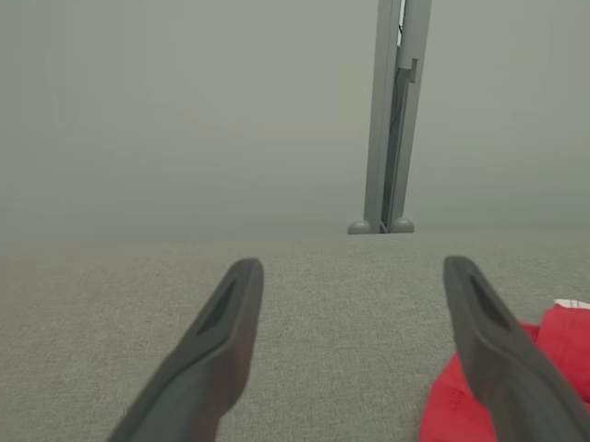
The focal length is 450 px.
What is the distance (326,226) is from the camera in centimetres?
77.5

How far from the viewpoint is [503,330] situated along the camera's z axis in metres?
0.078

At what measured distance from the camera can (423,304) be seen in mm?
349

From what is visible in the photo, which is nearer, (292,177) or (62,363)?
(62,363)

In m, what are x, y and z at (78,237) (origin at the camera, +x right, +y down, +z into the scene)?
(-0.347, 0.027, 0.785)

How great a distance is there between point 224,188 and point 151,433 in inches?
27.37

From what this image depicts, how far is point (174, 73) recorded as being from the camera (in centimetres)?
67.2

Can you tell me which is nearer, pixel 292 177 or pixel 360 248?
pixel 360 248

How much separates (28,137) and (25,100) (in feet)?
0.183

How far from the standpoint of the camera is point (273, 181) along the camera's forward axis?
0.745m

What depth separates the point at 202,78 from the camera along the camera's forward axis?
67.5 centimetres

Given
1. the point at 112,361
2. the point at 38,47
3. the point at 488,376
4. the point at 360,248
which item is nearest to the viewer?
the point at 488,376

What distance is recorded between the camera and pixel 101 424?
263 mm

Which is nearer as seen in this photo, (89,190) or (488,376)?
(488,376)

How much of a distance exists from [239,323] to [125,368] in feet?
0.807

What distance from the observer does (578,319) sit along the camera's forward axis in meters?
0.278

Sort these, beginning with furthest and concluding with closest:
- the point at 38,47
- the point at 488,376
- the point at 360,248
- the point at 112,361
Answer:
the point at 38,47
the point at 360,248
the point at 112,361
the point at 488,376

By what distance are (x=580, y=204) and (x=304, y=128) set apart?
0.522 m

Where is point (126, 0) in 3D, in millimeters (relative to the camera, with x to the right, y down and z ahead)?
(-217, -289, 631)

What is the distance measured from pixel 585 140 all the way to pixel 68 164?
2.733 feet

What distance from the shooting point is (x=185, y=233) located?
30.90 inches

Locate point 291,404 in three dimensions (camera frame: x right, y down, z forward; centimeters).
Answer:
(-0.2, 10.9, 26.6)

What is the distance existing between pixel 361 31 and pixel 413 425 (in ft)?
1.827
